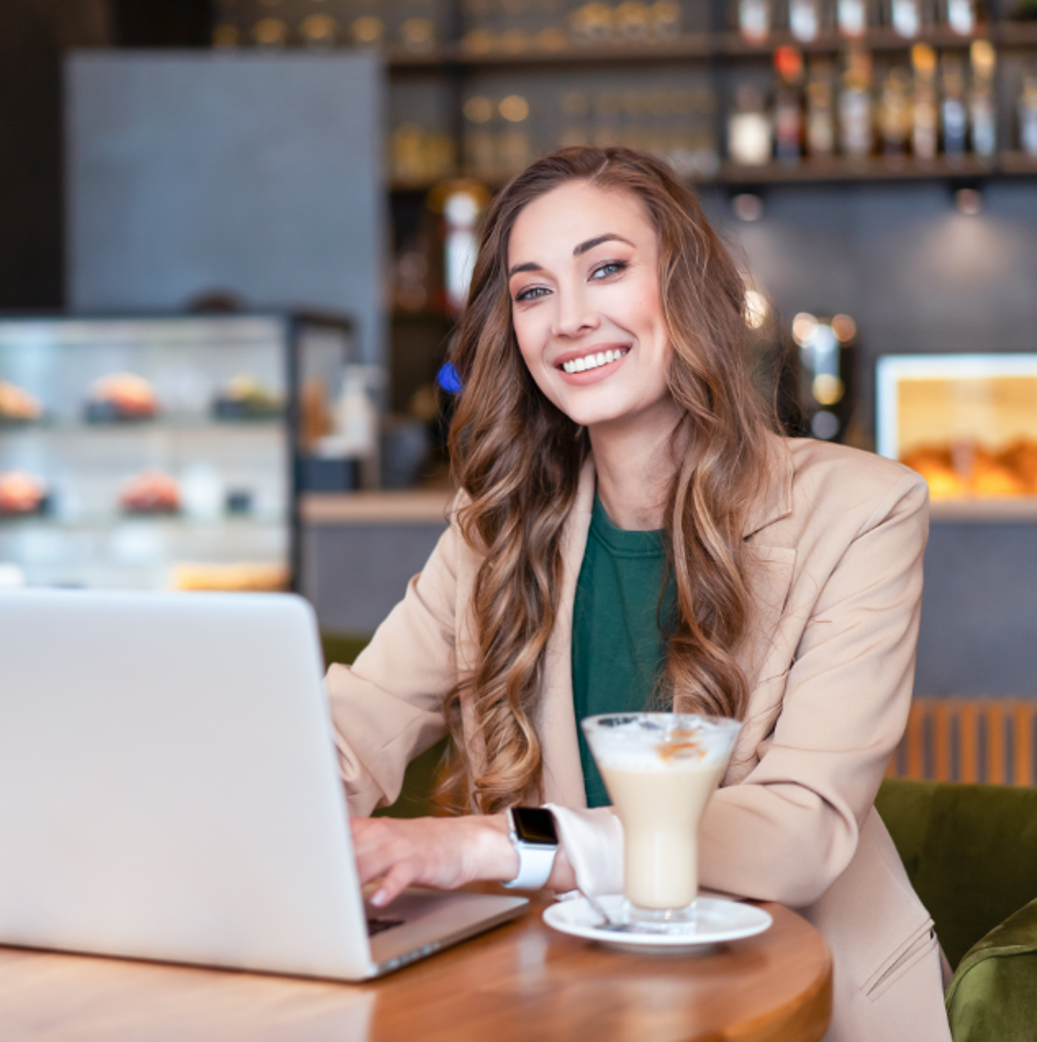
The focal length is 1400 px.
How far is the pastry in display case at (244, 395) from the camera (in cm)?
391.8
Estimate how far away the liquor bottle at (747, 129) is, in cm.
516.8
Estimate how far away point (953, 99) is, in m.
5.059
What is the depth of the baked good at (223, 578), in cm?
398.2
